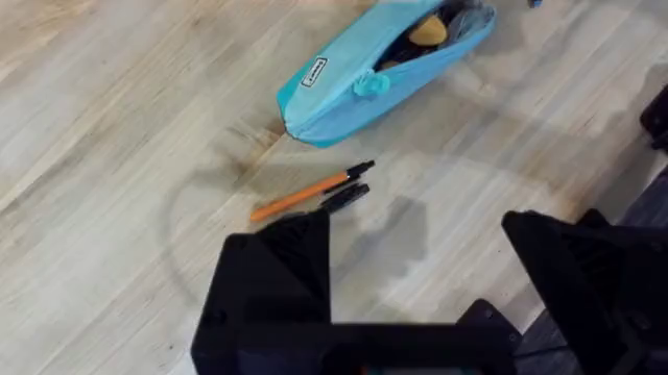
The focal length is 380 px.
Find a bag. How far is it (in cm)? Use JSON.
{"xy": [337, 94], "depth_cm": 32.6}
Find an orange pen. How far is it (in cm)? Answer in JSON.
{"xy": [341, 177], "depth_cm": 40.8}
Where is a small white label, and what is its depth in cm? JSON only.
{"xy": [311, 76], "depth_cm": 37.0}
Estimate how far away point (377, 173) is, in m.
0.42
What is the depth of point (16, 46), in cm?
37.5
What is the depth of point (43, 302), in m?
0.37
